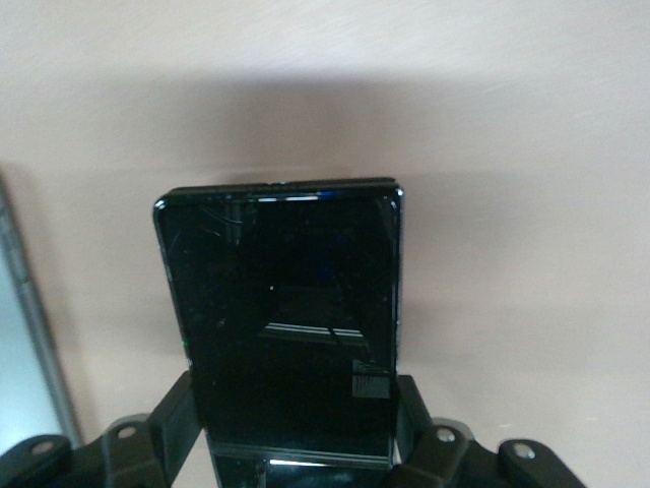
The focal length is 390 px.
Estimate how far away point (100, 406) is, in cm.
20.6
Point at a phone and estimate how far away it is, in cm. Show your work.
Position in the image: (282, 269)
Opposite edges: (178, 317), (398, 323)
Apparent size = √((398 - 178)² + (323 - 317)²) = 220 px
True size ≈ 7.2 cm
Depth = focal length × true size / apparent size = 390 × 7.2 / 220 = 12.8 cm
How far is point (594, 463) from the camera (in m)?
0.208
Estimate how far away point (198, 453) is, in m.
0.216
